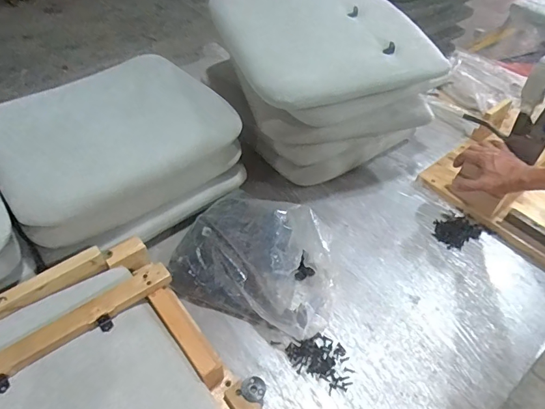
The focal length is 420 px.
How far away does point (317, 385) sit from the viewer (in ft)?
2.18

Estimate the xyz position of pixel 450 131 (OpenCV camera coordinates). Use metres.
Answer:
(0.468, -0.191, 1.113)

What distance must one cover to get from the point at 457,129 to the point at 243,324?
78.2cm

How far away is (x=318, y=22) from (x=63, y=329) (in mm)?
734

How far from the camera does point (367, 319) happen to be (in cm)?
74.3

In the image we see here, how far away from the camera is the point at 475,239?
2.846 ft

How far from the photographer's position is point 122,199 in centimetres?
71.6

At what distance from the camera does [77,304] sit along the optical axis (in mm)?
661

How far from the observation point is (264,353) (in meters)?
0.69

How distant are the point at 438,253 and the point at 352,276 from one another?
0.616 feet

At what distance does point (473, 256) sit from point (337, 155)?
34.2 cm

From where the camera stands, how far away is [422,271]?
812mm

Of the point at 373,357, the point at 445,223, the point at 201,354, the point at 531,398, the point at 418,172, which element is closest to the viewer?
the point at 201,354

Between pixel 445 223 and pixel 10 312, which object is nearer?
pixel 10 312

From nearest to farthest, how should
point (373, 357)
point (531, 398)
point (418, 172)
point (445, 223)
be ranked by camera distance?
point (373, 357), point (445, 223), point (418, 172), point (531, 398)

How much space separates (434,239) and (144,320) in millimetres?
581

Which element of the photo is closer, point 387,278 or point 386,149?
point 387,278

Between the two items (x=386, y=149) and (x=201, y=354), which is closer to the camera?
(x=201, y=354)

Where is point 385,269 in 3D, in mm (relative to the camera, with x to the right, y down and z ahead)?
(216, 124, 811)

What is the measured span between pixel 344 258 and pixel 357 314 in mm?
116

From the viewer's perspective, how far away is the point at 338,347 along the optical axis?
0.70m

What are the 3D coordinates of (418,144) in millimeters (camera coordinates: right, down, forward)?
(369, -151, 1071)

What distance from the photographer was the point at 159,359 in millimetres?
604
